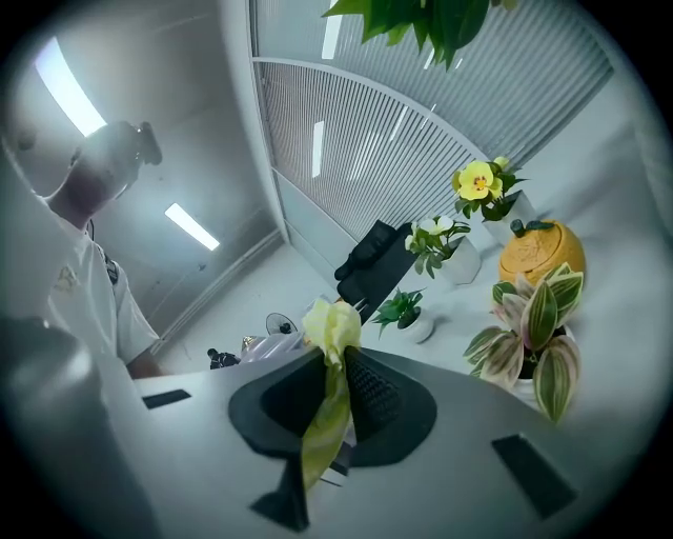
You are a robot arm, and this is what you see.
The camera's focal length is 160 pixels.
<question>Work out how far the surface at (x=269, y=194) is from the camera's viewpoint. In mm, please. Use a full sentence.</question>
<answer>Relative to the camera, the surface at (x=269, y=194) sits at a depth of 2313 mm.</answer>
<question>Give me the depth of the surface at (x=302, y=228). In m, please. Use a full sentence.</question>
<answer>From the viewpoint of this photo, the surface at (x=302, y=228) is 2.357 m away.</answer>
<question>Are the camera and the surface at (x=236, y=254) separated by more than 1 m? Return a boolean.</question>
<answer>true</answer>
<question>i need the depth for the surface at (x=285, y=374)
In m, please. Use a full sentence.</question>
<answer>The surface at (x=285, y=374) is at a depth of 0.066 m.</answer>
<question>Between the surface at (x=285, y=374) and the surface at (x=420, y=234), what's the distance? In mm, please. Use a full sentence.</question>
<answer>From the surface at (x=285, y=374) to the surface at (x=420, y=234) it is 289 mm.</answer>
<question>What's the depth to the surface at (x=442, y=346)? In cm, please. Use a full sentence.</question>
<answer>The surface at (x=442, y=346) sits 19.1 cm from the camera.</answer>
